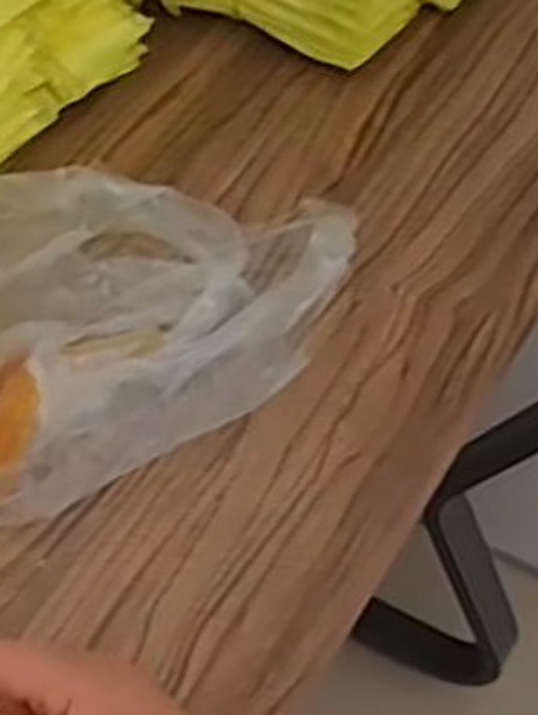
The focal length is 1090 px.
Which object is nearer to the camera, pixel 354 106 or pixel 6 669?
pixel 6 669

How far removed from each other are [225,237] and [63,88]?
0.180 metres

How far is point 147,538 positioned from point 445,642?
2.667 ft

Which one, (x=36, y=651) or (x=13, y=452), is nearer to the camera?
(x=36, y=651)

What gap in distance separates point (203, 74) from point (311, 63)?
0.072m

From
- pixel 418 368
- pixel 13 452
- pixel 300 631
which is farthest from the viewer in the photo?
pixel 418 368

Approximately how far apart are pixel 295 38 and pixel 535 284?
0.808ft

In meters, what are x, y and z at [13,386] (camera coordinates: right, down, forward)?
(-0.128, 0.014, 0.537)

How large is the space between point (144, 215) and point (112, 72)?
0.182m

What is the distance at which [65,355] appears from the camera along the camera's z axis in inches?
21.34

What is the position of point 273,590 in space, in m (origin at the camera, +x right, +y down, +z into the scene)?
(0.002, 0.106, 0.491)

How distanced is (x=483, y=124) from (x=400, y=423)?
0.787 ft

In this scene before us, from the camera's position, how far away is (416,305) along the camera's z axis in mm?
608

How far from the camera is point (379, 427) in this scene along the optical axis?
0.553 meters

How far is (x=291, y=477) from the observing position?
53.4 cm

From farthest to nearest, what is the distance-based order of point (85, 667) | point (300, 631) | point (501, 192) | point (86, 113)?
point (86, 113) → point (501, 192) → point (300, 631) → point (85, 667)

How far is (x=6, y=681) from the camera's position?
388 mm

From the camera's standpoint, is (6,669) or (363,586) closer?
(6,669)

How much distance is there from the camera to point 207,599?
0.488m

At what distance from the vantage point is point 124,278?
0.581 meters

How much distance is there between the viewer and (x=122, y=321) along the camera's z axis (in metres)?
0.575

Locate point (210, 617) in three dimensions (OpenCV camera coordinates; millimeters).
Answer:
(-26, 117, 481)

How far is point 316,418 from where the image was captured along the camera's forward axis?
56.0 centimetres
